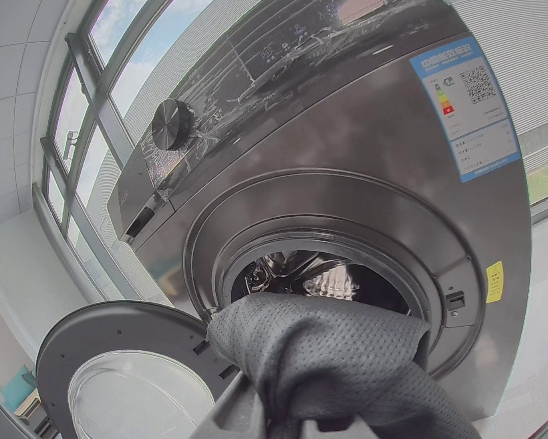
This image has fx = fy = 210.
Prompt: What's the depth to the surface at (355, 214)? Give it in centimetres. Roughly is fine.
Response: Approximately 20 cm.

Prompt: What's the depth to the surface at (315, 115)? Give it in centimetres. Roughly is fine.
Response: Approximately 17 cm.

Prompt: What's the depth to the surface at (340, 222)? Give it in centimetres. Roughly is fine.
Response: Approximately 21 cm.

